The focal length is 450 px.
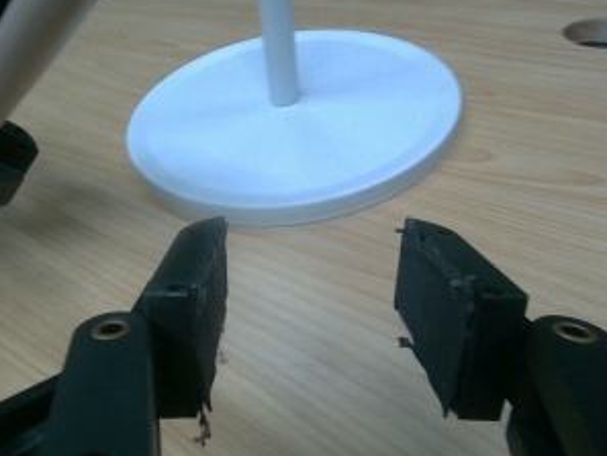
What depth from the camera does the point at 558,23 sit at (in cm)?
34.2

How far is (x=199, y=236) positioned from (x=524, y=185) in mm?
186

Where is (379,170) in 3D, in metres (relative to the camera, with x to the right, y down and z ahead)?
(0.037, -0.029, 0.227)

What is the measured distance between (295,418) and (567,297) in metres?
0.114

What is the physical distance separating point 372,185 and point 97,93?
0.258m

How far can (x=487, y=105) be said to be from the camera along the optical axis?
0.276 meters

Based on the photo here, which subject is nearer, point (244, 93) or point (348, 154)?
point (348, 154)

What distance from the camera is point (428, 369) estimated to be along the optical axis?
0.090 m

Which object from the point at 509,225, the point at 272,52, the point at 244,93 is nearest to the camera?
the point at 509,225

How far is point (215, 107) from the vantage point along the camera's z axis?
29.1cm

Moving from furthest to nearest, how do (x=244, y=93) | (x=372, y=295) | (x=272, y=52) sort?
(x=244, y=93)
(x=272, y=52)
(x=372, y=295)

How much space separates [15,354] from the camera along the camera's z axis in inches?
7.12

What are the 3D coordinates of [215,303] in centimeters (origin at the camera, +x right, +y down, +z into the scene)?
(-1.8, 1.5, 8.7)

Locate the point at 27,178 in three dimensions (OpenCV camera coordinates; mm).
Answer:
(-179, -32, 274)

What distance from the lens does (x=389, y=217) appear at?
0.713 ft

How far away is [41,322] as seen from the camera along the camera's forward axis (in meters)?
0.192

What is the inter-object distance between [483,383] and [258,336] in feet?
0.366

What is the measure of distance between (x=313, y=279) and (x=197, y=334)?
12.4cm

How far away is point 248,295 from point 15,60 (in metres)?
0.120

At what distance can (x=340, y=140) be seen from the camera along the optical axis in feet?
0.819

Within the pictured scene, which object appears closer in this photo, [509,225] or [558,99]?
[509,225]

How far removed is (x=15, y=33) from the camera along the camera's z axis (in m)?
0.124

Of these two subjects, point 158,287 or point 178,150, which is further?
point 178,150
